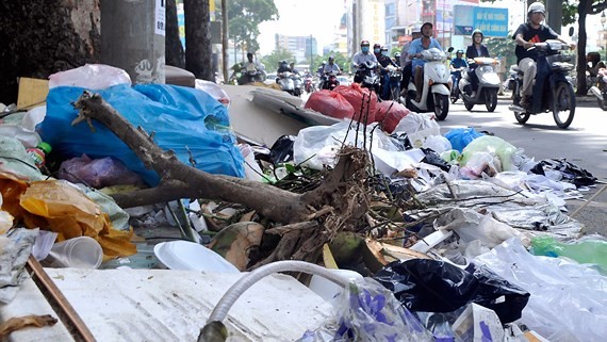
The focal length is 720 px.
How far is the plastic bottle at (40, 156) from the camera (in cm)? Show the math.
Opposite edges: (28, 147), (41, 167)
Actual size ~ 11.3 cm
Size in pixels = sqrt((41 - 28)**2 + (167 - 147)**2) = 24 px
Distance = focal length * actual size / size in pixels = 720 * 11.3 / 24 = 339.0 cm
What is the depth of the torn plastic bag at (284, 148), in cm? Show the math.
Opposite edges: (282, 135), (282, 163)
Actual size ~ 19.6 cm
Size in pixels = 163 - 135 = 28 px
Distance = focal length * actual size / size in pixels = 720 * 19.6 / 28 = 504.0 cm
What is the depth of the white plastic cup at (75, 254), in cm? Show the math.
Opposite edges: (48, 252), (103, 256)
Actual size ~ 19.5 cm
Size in pixels = sqrt((103 - 48)**2 + (256 - 252)**2) = 55 px
Distance = focal length * actual size / size in pixels = 720 * 19.5 / 55 = 255.3 cm
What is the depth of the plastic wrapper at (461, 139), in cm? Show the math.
Opposite edges: (452, 148), (477, 130)
Actual size ~ 25.4 cm
Size in pixels = sqrt((477 - 452)**2 + (148 - 130)**2) = 31 px
Distance = focal length * actual size / size in pixels = 720 * 25.4 / 31 = 589.9 cm
